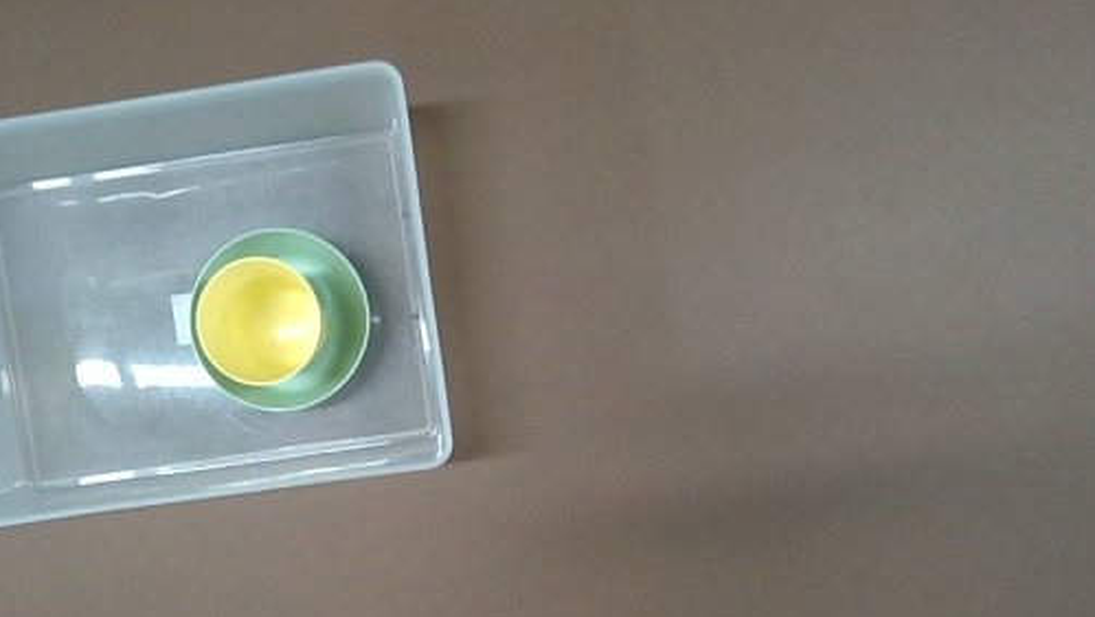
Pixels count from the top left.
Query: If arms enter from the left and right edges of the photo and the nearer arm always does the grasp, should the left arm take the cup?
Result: yes
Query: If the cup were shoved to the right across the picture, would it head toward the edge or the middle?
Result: the middle
